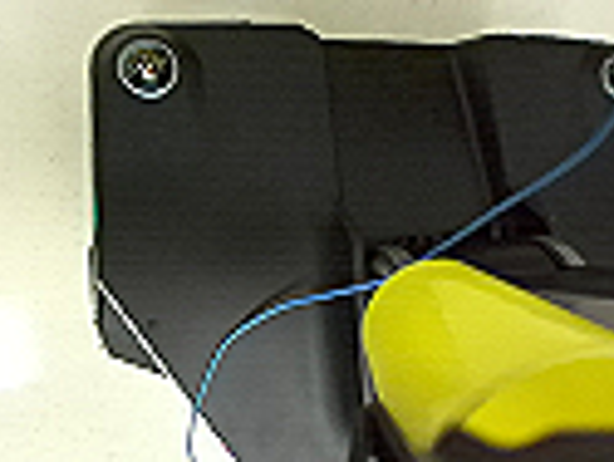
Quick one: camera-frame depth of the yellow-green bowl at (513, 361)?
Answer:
11.5 cm
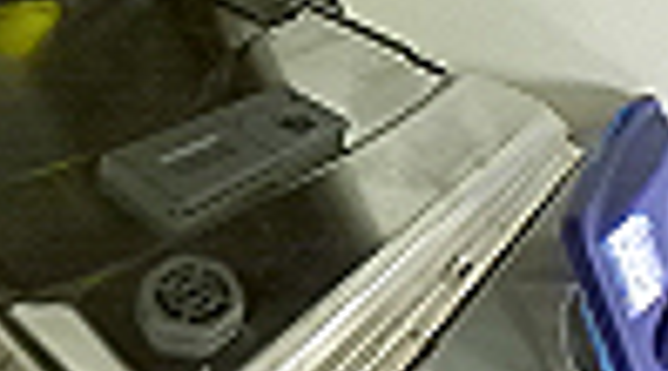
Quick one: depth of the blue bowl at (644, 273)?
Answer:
78.4 cm
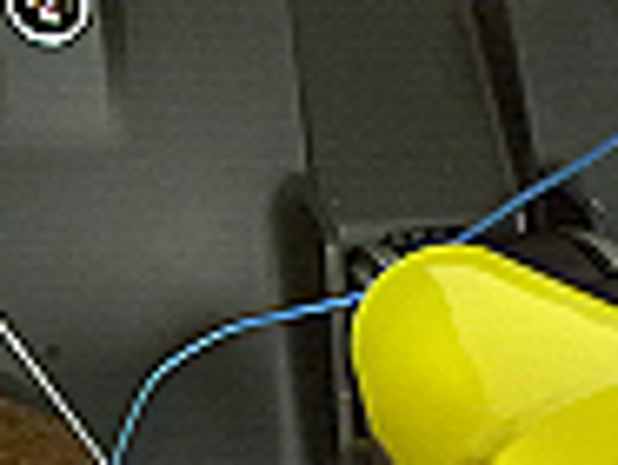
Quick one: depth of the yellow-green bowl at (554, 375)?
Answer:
16.0 cm
